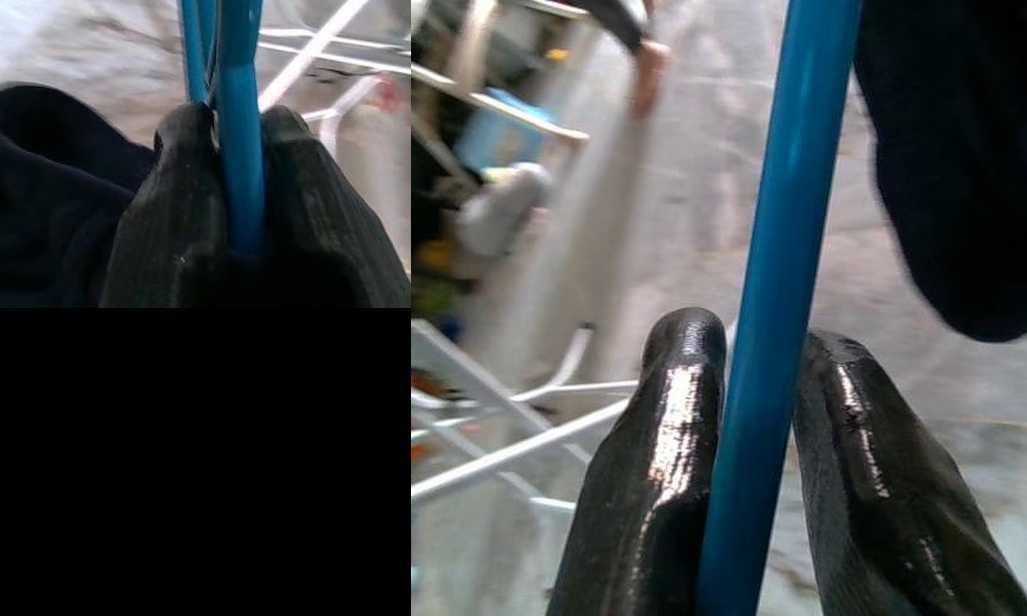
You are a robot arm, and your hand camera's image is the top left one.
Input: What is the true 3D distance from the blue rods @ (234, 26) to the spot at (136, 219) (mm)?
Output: 31 mm
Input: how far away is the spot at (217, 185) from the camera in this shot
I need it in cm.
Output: 6.7 cm
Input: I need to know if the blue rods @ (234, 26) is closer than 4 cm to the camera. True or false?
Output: false
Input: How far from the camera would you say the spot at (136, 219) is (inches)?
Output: 2.4 in
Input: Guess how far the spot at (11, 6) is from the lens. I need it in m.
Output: 0.786 m
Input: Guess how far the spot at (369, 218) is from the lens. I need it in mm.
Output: 63 mm
